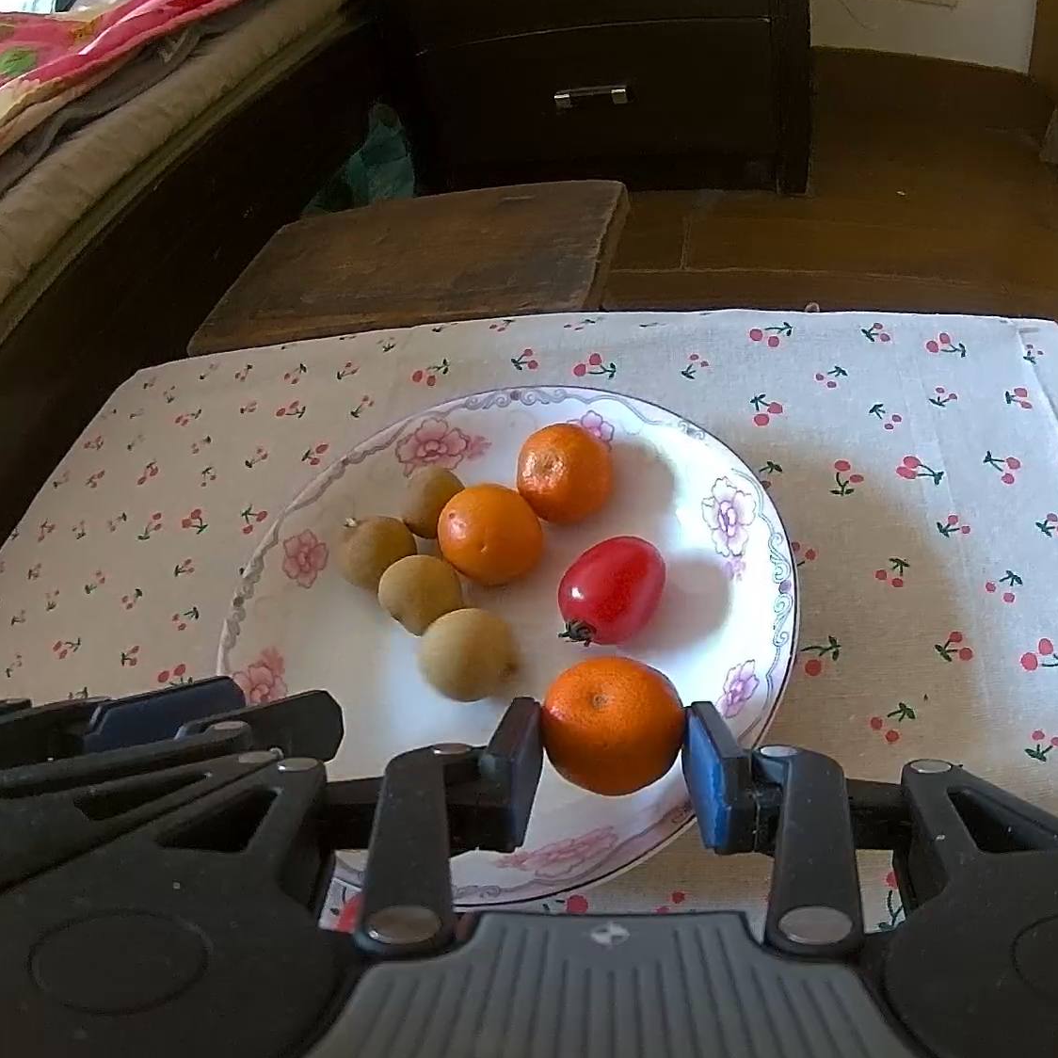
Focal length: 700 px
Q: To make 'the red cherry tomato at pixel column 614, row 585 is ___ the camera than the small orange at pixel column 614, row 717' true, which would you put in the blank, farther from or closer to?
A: Farther from.
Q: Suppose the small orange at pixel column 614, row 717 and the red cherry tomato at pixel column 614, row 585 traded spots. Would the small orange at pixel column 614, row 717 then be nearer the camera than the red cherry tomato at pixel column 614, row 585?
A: No.
